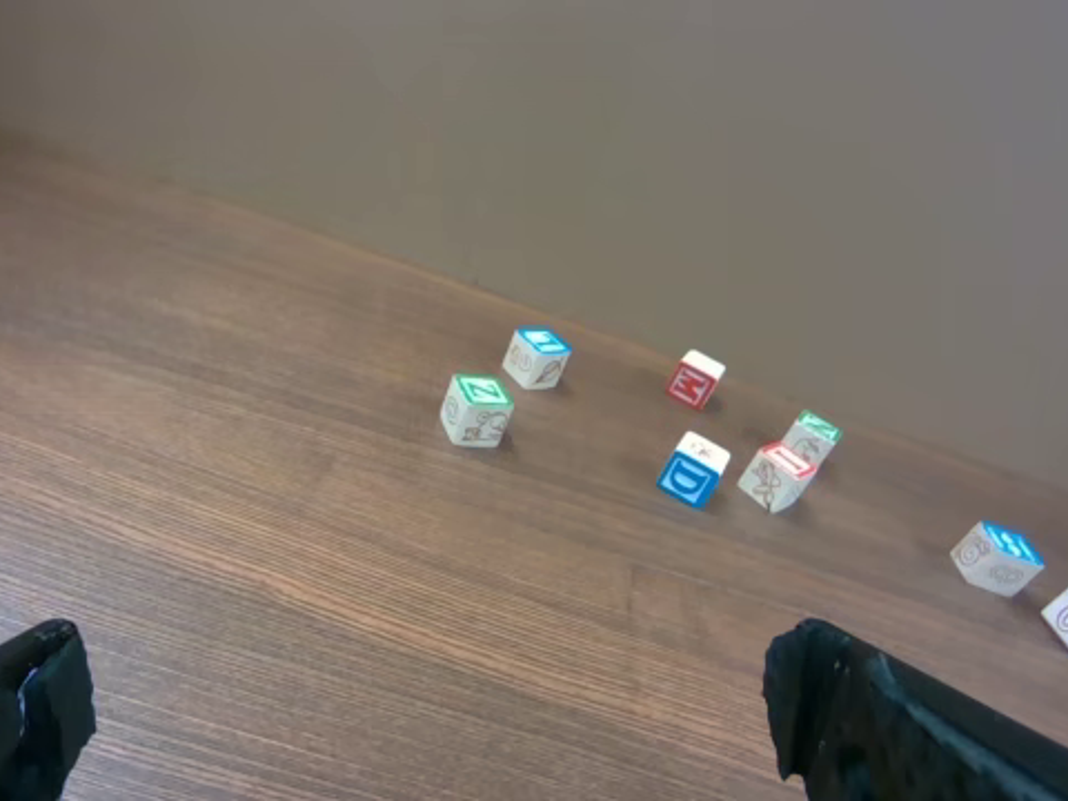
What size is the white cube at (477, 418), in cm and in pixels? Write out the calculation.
True size ~ 4.2 cm
Endpoints: (477, 374), (477, 446)
Apparent size = 446 - 374 = 72 px
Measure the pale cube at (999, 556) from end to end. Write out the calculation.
True size ~ 4.2 cm
Endpoints: (972, 584), (1021, 535)
Apparent size = sqrt((1021 - 972)**2 + (584 - 535)**2) = 69 px
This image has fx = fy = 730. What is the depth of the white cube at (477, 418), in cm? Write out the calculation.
Distance = focal length * true size / apparent size = 730 * 4.2 / 72 = 42.6 cm
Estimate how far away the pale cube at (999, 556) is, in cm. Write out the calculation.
Distance = focal length * true size / apparent size = 730 * 4.2 / 69 = 44.4 cm
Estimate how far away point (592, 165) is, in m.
0.56
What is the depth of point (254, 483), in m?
0.35
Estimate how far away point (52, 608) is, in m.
0.27
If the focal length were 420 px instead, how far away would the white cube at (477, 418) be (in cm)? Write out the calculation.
Distance = focal length * true size / apparent size = 420 * 4.2 / 72 = 24.5 cm
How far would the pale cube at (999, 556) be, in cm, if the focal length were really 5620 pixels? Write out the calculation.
Distance = focal length * true size / apparent size = 5620 * 4.2 / 69 = 342.1 cm
